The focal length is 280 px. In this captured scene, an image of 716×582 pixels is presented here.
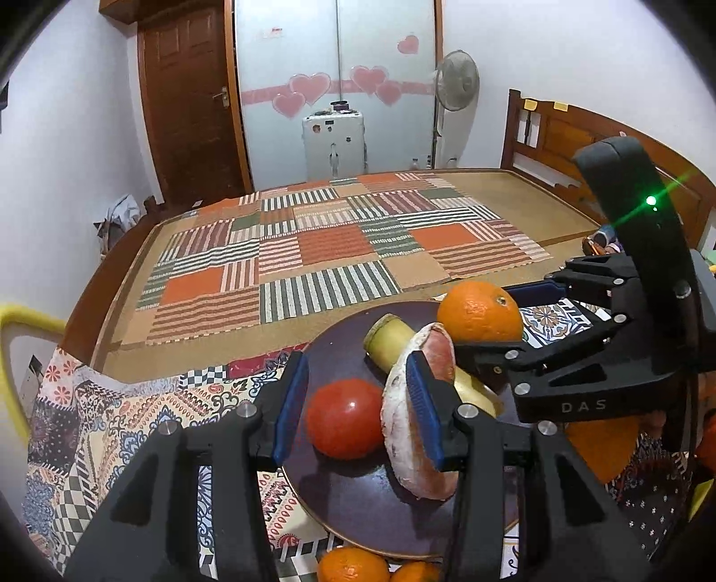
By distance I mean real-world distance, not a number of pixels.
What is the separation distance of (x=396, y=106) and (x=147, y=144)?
85.14 inches

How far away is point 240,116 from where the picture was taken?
55.70 inches

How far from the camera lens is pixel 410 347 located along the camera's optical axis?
0.487 ft

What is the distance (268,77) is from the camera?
1.345 meters

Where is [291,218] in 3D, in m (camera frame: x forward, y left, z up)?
(0.851, 0.217, 0.227)

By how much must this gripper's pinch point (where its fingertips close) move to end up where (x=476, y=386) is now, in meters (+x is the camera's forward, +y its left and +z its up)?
(0.018, -0.072, -0.024)

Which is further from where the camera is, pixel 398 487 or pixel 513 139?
pixel 513 139

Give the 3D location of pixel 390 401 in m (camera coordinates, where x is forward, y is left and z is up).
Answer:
(0.127, -0.016, -0.056)

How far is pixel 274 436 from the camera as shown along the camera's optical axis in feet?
0.232

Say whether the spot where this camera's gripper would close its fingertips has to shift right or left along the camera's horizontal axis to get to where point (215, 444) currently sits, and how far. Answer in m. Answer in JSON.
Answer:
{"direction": "left", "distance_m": 0.040}

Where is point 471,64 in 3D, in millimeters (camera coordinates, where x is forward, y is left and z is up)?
(1172, -701, 1390)

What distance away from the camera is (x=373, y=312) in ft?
0.745

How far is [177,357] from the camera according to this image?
434mm

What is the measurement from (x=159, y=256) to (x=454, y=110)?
5.949ft

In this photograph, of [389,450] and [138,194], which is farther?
[138,194]

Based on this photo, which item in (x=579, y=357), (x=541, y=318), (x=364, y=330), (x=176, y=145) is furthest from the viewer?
(x=176, y=145)

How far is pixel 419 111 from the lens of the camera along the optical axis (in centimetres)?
176.5

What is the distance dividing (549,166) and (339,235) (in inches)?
47.20

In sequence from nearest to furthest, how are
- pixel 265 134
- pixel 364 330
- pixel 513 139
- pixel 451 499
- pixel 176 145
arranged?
pixel 451 499
pixel 364 330
pixel 513 139
pixel 265 134
pixel 176 145

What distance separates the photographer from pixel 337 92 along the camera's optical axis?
5.057 ft

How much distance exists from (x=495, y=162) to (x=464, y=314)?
176.9cm

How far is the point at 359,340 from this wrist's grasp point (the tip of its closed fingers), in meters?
0.080

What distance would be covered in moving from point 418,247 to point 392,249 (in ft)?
0.228

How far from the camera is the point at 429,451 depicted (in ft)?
0.232

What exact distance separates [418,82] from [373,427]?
7.355 ft

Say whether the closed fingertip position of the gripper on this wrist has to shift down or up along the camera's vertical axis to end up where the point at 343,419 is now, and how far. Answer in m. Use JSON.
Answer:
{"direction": "down", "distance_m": 0.032}
